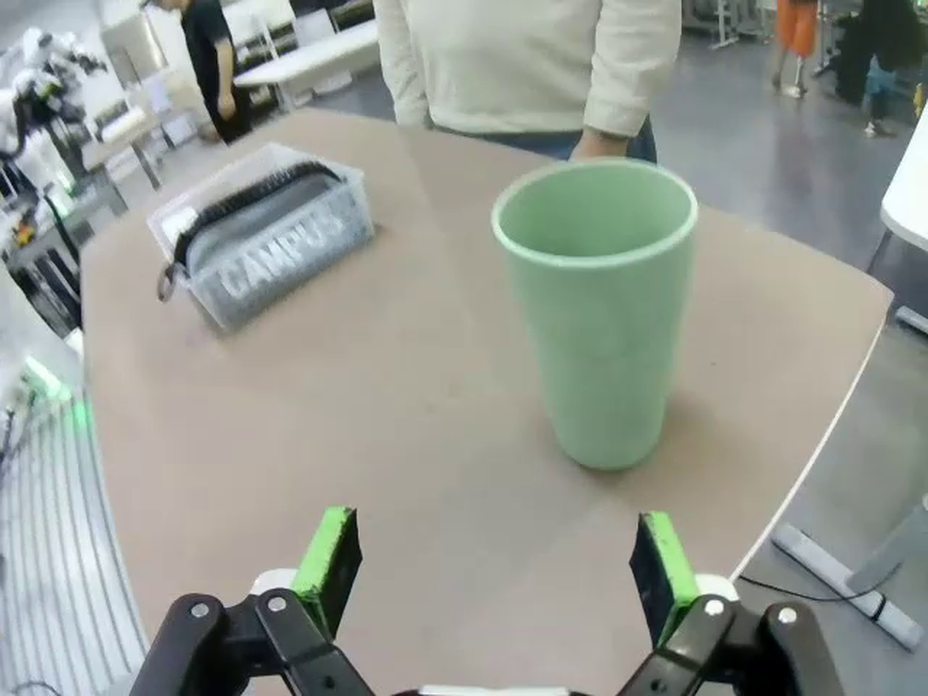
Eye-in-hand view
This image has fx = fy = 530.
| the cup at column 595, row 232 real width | 0.076 metres |
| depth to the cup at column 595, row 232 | 0.267 metres |
